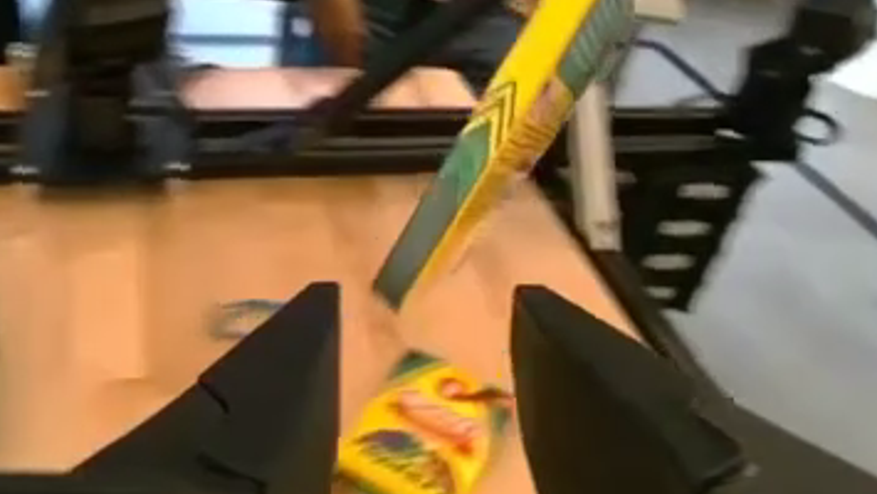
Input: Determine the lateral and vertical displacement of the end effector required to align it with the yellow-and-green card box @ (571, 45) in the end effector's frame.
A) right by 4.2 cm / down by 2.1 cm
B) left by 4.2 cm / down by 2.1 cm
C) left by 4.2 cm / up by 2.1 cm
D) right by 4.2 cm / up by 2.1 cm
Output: D
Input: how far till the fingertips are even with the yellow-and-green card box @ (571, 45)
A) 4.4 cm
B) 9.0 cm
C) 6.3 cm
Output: B
